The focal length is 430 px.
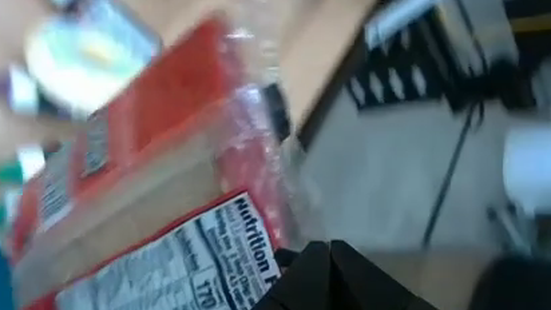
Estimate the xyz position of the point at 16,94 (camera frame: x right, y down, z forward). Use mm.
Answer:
(-197, -46, 335)

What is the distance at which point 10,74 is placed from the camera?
333 mm

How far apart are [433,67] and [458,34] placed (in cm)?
6.7

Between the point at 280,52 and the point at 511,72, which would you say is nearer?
the point at 280,52

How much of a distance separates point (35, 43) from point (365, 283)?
1.157 feet

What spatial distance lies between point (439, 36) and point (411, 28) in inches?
2.15

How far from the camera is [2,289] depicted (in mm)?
321

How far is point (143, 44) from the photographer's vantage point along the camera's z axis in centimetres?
38.1

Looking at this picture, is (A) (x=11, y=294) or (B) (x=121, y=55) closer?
(A) (x=11, y=294)

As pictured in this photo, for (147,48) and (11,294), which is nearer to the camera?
(11,294)

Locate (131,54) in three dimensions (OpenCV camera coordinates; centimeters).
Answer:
(-12.4, -8.7, 38.2)

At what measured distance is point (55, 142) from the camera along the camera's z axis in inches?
13.89

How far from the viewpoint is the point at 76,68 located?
1.181 feet

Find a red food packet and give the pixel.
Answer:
[141, 206]

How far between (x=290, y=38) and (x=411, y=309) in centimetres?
50.1

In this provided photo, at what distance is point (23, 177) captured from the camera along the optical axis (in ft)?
1.10

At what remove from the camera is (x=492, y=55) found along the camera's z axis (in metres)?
0.76

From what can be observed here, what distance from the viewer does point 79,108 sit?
1.174 ft
